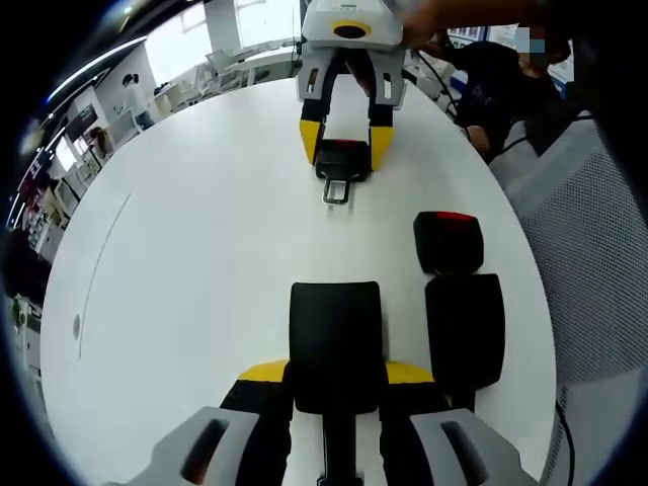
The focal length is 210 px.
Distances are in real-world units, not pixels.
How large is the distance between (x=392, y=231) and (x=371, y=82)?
0.483 feet

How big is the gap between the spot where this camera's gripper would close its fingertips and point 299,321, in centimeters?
3.5

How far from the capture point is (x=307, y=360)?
0.325ft

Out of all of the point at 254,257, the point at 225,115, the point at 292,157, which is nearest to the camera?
the point at 254,257

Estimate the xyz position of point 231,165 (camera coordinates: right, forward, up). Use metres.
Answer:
(-0.127, 0.224, 0.114)

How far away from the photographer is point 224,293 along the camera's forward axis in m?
0.148

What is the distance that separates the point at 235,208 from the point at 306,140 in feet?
0.315

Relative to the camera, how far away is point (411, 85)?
394 millimetres

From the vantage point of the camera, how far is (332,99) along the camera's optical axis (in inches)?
12.68

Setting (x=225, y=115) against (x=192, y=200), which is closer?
(x=192, y=200)

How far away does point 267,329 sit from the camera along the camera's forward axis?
0.446 ft

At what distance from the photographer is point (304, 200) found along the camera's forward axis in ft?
0.617

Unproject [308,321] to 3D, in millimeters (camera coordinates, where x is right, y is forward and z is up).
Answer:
(-14, 107, -32)

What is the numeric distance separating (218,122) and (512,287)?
1.681 ft

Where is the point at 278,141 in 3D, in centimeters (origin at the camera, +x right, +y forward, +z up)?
(-7.3, 24.3, 15.2)

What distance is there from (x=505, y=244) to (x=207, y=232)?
11.35 inches

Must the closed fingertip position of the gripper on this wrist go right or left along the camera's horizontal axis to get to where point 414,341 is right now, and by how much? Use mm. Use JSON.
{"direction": "right", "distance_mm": 49}

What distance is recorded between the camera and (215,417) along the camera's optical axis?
0.048 m

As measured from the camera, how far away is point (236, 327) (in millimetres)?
136

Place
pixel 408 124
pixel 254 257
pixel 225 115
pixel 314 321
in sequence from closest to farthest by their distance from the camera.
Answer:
1. pixel 314 321
2. pixel 254 257
3. pixel 408 124
4. pixel 225 115

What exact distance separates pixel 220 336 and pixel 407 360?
0.131 m

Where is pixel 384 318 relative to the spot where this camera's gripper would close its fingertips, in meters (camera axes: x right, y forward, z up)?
(0.029, 0.023, 0.019)

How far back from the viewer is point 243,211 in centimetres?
18.5

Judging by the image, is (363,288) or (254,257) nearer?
(363,288)

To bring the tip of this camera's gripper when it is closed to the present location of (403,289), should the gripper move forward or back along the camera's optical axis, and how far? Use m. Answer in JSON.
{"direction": "forward", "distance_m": 0.032}

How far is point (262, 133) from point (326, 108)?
5.30 inches

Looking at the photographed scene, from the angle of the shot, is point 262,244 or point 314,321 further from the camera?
point 262,244
